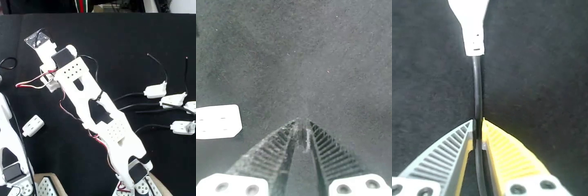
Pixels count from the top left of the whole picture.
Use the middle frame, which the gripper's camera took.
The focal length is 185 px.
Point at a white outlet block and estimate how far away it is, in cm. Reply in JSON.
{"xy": [212, 121], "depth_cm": 20.1}
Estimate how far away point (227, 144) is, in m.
0.209
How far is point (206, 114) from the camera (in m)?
0.200
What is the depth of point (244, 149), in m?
0.210
